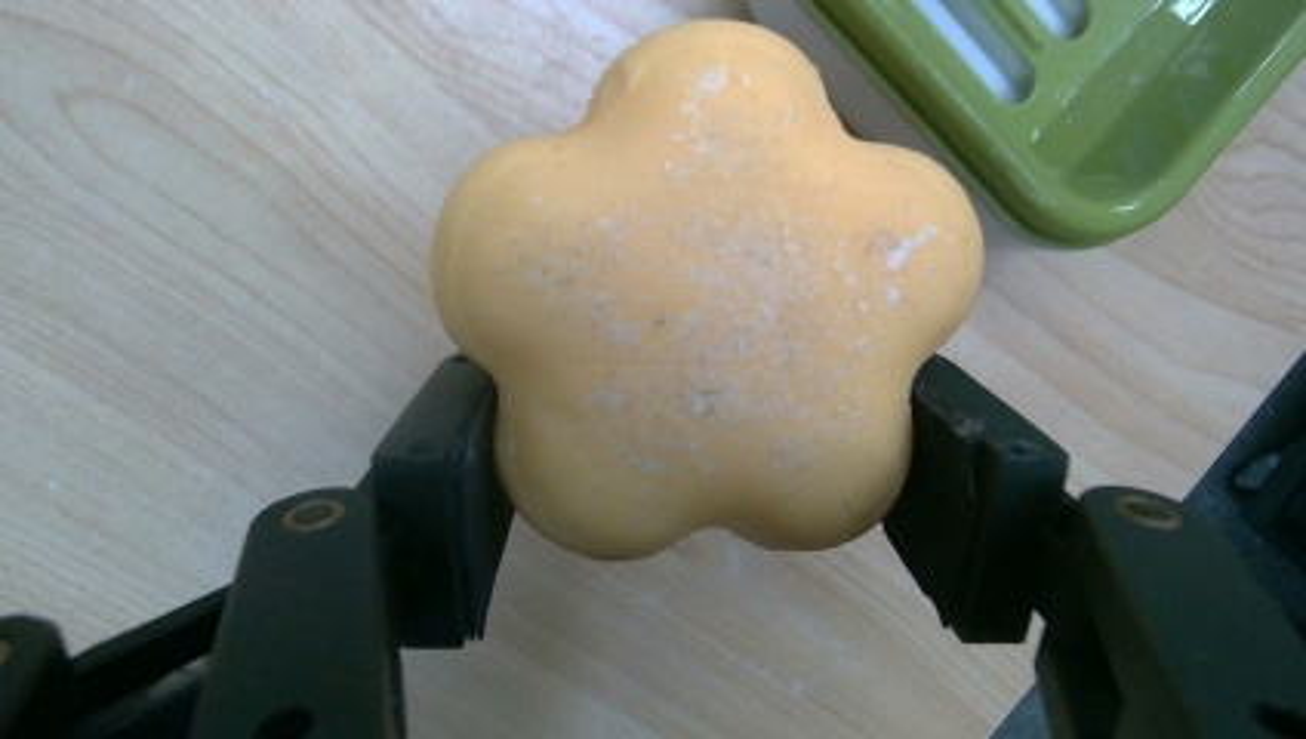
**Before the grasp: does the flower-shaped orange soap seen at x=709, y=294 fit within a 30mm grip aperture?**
no

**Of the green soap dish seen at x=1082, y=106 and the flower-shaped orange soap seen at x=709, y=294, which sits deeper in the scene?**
the green soap dish

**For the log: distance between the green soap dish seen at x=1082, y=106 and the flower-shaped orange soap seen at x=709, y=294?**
approx. 117mm

